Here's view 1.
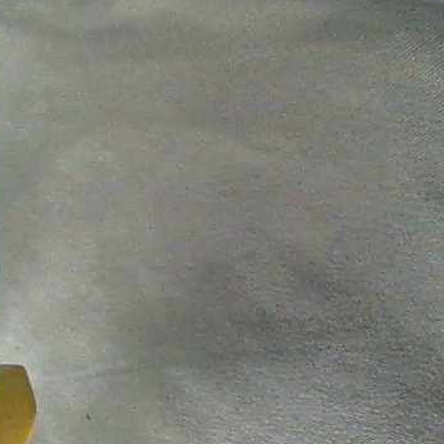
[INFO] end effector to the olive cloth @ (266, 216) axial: 3.2 centimetres
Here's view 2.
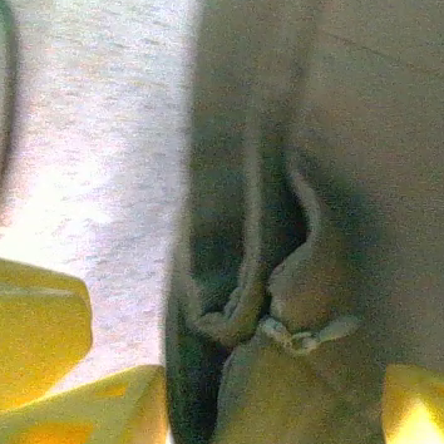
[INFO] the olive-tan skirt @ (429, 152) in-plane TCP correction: right 4.0 centimetres, up 2.9 centimetres
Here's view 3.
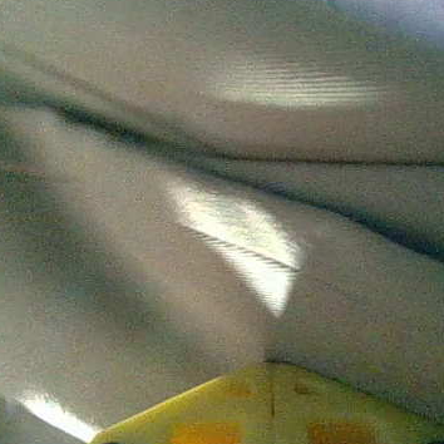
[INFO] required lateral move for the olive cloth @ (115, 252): left
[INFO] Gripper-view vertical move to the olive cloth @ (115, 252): up
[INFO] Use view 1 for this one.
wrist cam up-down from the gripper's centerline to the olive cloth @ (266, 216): up 2.0 centimetres
